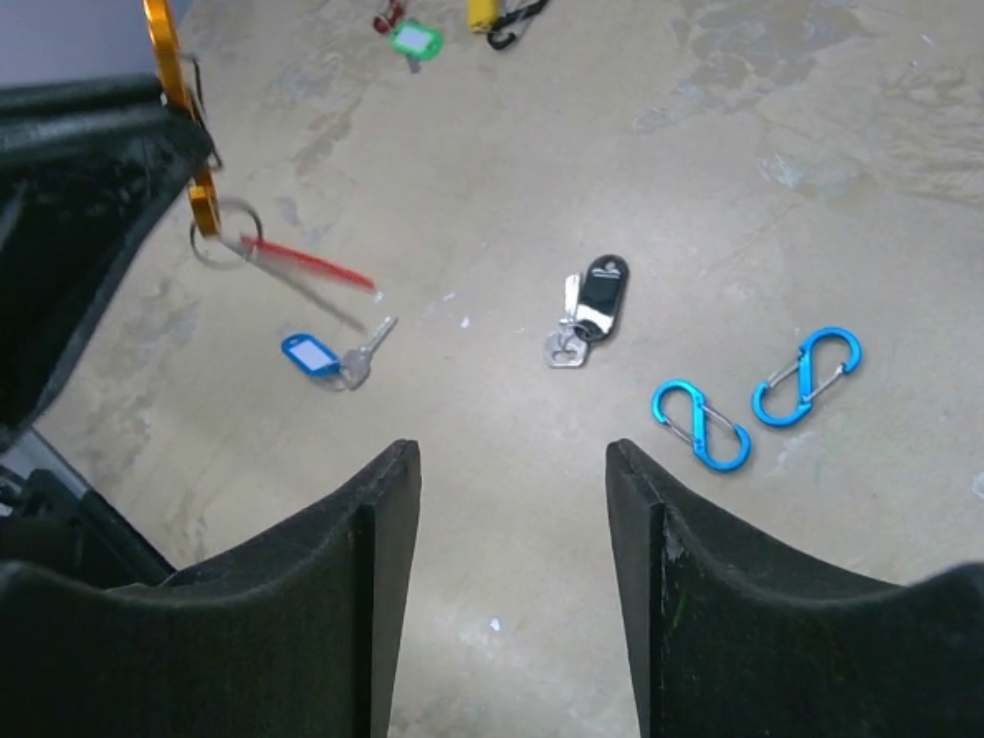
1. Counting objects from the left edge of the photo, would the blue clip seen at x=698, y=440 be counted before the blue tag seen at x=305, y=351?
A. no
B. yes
A
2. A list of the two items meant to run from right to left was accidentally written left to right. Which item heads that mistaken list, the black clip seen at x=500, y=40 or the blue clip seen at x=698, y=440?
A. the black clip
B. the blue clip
A
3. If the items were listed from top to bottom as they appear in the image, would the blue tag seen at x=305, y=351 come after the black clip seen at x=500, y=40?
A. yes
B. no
A
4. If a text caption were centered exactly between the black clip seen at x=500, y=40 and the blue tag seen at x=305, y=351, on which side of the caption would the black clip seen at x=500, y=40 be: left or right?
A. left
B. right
B
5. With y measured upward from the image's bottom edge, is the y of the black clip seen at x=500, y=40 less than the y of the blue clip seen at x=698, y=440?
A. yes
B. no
B
